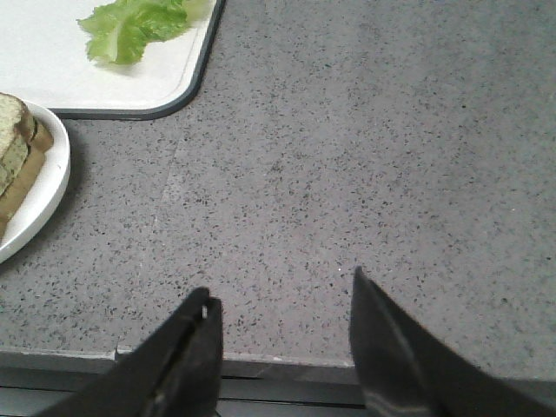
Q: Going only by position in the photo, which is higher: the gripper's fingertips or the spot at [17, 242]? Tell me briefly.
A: In the photo, the spot at [17, 242] appears higher than the gripper's fingertips.
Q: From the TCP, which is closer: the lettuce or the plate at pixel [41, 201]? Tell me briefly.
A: Nearer: the plate
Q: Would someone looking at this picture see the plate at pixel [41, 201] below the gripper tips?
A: No.
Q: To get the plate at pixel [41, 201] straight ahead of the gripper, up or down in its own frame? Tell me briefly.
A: Move down.
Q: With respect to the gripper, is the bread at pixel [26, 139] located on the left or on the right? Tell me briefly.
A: Easy: left.
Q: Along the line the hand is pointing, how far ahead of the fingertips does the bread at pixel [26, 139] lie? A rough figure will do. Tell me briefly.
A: 225 millimeters more.
